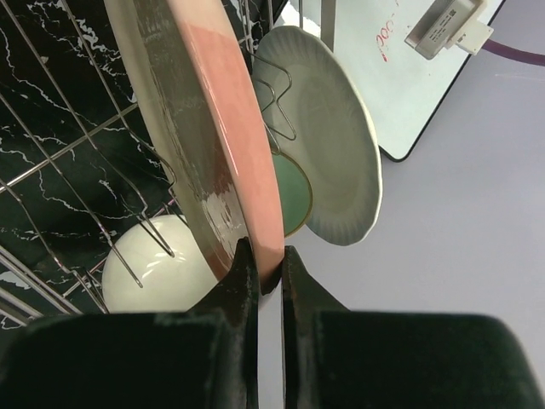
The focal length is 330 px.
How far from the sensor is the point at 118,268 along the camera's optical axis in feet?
0.951

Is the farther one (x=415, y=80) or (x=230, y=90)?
(x=415, y=80)

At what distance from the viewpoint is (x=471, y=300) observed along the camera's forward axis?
445mm

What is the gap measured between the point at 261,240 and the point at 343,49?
1.288 ft

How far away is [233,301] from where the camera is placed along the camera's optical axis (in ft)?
0.276

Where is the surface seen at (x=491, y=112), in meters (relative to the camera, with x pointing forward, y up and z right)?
(0.511, 0.147, 0.334)

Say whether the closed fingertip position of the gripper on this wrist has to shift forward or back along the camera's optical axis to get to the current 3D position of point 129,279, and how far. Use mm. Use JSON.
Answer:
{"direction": "forward", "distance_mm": 146}

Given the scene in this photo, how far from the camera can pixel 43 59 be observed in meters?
0.219

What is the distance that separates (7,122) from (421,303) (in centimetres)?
49.4

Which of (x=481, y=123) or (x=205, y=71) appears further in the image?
(x=481, y=123)

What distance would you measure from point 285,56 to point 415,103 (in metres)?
0.302

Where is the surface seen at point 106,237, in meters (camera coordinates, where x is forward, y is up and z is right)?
(0.318, -0.028, -0.162)

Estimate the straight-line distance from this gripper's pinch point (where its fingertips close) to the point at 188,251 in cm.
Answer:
19.7

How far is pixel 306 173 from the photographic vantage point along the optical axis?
0.343 meters

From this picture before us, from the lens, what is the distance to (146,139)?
12.31 inches

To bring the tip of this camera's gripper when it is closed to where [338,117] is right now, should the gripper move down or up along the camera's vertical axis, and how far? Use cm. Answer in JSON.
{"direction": "up", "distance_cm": 9.1}

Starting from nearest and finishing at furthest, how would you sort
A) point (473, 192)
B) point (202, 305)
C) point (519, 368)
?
point (519, 368)
point (202, 305)
point (473, 192)

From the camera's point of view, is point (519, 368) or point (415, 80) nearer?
point (519, 368)

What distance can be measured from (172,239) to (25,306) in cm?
13.1

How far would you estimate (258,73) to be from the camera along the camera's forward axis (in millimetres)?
325

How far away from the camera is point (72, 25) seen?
0.226 metres

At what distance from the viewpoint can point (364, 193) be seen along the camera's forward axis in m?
0.259

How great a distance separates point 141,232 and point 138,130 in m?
0.093

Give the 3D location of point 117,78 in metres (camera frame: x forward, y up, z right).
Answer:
(0.267, 0.104, -0.127)

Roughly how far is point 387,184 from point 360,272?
0.484ft

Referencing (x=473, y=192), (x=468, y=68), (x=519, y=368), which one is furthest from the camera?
(x=468, y=68)

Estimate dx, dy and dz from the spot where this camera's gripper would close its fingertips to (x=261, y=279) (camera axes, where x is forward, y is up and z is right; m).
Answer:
(-0.038, -0.005, -0.003)
